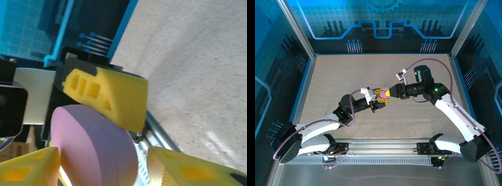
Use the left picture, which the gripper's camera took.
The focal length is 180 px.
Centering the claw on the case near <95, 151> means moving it 0.3 cm to the left and 1.5 cm up.
